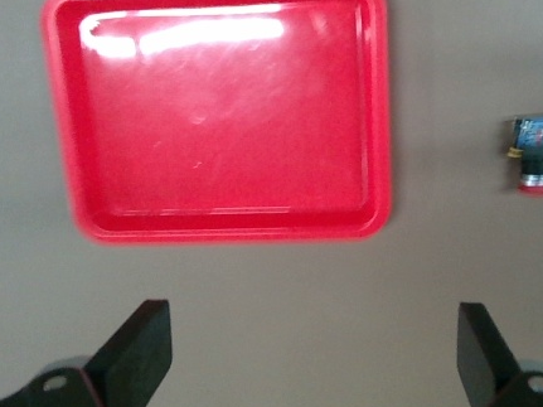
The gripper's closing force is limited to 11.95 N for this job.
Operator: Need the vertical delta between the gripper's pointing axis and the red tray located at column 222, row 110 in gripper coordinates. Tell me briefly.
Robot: 0.069 m up relative to the gripper axis.
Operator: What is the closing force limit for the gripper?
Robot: The closing force limit is 11.95 N.
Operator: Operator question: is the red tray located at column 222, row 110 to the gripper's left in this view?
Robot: Yep
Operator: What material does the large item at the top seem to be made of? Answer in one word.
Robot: Plastic
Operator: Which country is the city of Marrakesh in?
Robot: Morocco
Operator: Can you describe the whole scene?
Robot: A glossy pinkish-red tray with rounded corners lies empty on a plain grey surface, with bright light reflecting off it near the top. A small blue, dark and red object is partly in view at the right edge. Two dark gripper fingers reach in from the bottom corners.
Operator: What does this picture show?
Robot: It shows a shiny pinkish-red tray on a plain grey surface, with dark gripper fingers at the bottom and a small object at the right edge.
